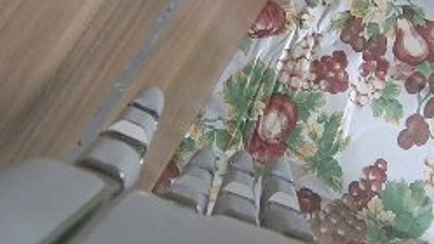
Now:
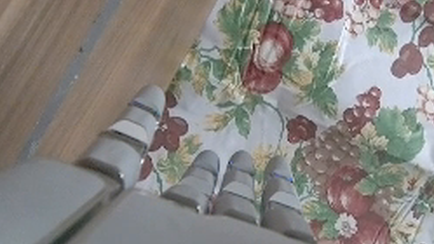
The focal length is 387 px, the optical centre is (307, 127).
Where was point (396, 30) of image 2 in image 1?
[401, 101]
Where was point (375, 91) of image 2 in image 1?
[381, 163]
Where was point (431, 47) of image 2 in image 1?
out of view
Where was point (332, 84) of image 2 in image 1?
[337, 156]
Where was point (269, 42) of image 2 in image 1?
[274, 113]
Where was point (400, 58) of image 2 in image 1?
[405, 129]
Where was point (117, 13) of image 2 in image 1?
[118, 101]
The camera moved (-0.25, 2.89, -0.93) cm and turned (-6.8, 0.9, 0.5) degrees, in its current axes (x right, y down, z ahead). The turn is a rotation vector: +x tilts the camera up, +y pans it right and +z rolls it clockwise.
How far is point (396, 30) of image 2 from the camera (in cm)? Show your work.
Match in image 1: (401, 101)
Lens distortion: small, but non-square pixels can throw off triangulation
Depth ≈ 56.7 cm
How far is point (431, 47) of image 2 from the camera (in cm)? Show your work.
Match in image 1: out of view, so can't triangulate
Depth ≈ 57.8 cm
